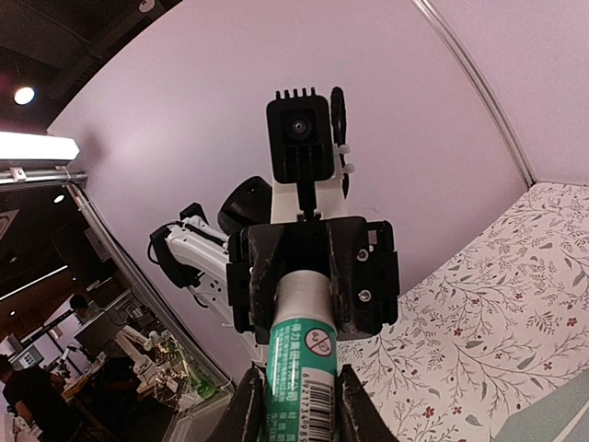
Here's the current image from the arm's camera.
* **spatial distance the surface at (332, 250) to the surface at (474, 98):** 80.3 cm
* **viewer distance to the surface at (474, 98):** 70.1 cm
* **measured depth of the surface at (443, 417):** 34.6 cm
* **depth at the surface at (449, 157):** 71.9 cm
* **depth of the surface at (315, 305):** 10.0 cm
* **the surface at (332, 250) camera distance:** 13.4 cm
